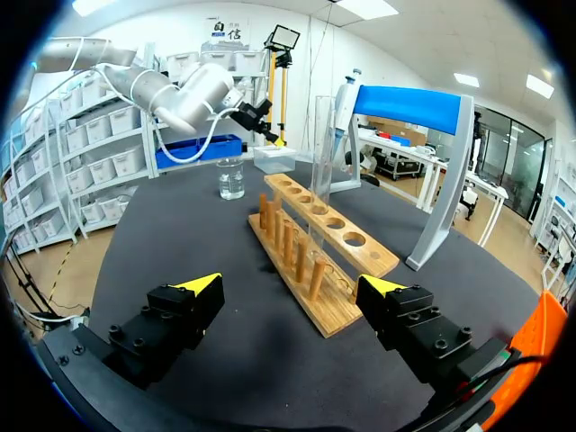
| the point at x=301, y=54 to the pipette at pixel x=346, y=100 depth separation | 167cm |
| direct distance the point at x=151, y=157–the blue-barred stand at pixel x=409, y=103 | 188cm |
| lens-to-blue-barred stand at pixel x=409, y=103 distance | 23cm |
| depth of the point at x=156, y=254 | 25cm |
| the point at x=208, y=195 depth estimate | 44cm |
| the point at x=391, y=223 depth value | 35cm |
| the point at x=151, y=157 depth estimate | 135cm |
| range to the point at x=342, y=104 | 33cm |
